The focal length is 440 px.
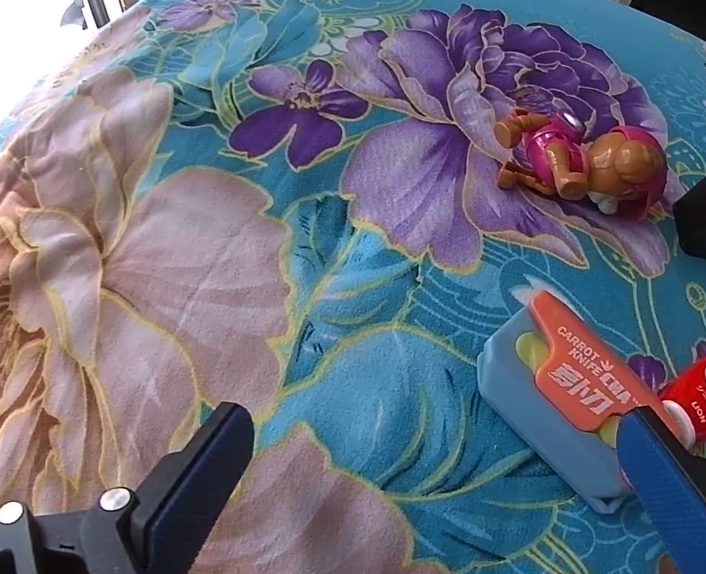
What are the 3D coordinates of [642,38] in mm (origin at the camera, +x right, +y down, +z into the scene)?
(210, -191, 238)

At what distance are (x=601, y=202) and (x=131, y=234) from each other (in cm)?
20.3

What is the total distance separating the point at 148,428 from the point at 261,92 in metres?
0.16

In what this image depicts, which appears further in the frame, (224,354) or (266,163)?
(266,163)

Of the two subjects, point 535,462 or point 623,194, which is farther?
point 623,194

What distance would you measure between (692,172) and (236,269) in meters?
0.23

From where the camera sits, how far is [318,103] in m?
0.20

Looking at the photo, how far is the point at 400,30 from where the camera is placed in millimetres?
236

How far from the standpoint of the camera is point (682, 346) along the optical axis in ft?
0.45

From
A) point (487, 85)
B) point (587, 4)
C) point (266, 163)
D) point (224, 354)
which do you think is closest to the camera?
point (224, 354)

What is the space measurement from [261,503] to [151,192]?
0.14m

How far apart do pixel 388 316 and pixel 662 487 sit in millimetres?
103

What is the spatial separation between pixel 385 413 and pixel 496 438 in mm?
37

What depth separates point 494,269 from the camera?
15.8 centimetres

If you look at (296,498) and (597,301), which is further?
(597,301)

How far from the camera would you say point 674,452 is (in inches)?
2.88

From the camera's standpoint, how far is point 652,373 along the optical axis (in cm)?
13.3

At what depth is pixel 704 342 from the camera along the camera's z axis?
0.14m

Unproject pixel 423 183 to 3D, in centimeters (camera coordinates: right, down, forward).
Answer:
(2.9, -4.4, 17.9)

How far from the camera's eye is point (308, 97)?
20.1 cm

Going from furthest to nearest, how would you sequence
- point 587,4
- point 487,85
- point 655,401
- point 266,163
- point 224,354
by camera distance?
1. point 587,4
2. point 487,85
3. point 266,163
4. point 224,354
5. point 655,401

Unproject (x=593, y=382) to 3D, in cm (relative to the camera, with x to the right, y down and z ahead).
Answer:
(7.2, 3.0, 11.6)

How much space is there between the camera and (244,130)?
0.19 metres
